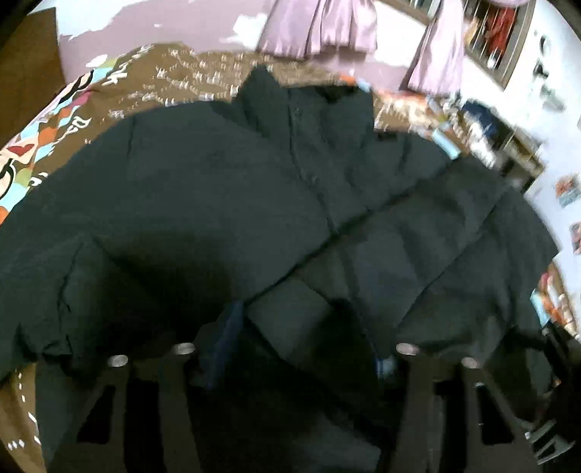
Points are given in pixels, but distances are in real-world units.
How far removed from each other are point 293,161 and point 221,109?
4.36 inches

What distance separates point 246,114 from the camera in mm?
257

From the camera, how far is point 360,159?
280 mm

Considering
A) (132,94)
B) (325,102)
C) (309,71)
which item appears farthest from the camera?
(309,71)

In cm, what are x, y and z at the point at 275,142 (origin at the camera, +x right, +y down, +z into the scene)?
(-1.7, -11.2, 26.4)

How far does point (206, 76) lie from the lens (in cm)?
48.4

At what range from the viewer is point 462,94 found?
0.95 metres

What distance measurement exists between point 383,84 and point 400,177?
1.03 meters

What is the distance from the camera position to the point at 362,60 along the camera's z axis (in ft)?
2.74

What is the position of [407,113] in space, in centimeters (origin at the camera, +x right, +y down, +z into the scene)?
(45.2, -48.3, 74.8)

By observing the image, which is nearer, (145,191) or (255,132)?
(145,191)

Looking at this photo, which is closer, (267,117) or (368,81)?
(267,117)

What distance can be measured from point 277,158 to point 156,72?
527mm

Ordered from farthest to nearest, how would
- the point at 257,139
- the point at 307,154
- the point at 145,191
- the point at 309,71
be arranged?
the point at 309,71 > the point at 307,154 > the point at 257,139 > the point at 145,191

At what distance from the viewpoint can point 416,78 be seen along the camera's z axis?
0.86 m

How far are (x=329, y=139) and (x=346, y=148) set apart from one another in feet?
0.08

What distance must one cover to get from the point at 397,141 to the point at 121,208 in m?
0.36

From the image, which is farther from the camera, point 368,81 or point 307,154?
point 368,81

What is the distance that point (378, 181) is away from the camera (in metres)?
0.25

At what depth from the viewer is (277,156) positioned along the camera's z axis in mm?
235

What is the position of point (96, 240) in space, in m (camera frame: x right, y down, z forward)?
(-0.124, 0.001, 0.112)

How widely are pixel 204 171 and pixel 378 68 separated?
1151 mm

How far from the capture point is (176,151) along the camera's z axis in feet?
0.56
